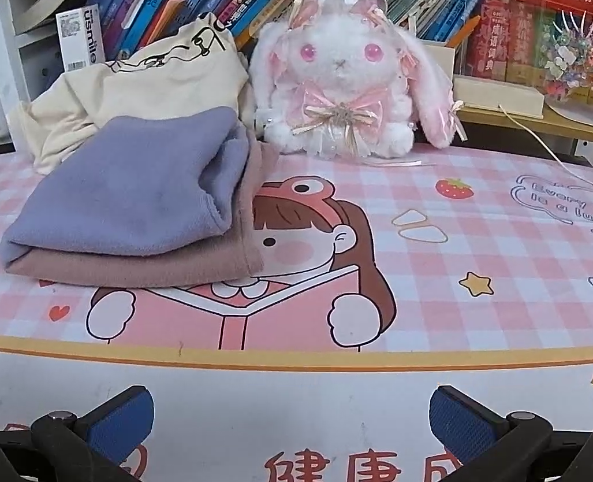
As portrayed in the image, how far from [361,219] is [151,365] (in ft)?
0.679

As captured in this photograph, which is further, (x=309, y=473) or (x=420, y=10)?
(x=420, y=10)

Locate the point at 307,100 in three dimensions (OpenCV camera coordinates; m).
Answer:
(0.011, -0.143, 0.424)

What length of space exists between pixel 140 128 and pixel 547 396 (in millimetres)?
431

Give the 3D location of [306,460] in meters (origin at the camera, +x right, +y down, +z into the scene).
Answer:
(0.005, 0.105, 0.189)

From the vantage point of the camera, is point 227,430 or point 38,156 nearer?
point 227,430

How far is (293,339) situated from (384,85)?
0.276 m

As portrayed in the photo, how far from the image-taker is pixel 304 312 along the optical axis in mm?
272

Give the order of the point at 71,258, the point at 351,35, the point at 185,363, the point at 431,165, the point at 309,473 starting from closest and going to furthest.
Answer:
the point at 309,473 < the point at 185,363 < the point at 71,258 < the point at 351,35 < the point at 431,165

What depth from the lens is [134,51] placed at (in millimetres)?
544

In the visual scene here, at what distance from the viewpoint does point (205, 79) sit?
47.2cm

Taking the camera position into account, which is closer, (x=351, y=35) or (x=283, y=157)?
(x=351, y=35)

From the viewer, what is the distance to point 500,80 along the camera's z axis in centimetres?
50.5

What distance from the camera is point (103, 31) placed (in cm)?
52.6

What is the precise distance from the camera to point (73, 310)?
0.901ft

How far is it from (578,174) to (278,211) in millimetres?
380

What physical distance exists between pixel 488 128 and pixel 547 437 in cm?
49.9

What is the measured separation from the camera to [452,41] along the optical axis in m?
0.457

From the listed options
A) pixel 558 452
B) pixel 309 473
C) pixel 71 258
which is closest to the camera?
pixel 558 452

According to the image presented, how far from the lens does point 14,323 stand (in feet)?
0.864

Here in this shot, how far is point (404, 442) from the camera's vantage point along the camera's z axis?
7.66 inches

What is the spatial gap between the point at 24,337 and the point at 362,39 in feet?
1.259

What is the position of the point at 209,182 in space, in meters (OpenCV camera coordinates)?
(-0.060, -0.041, 0.295)
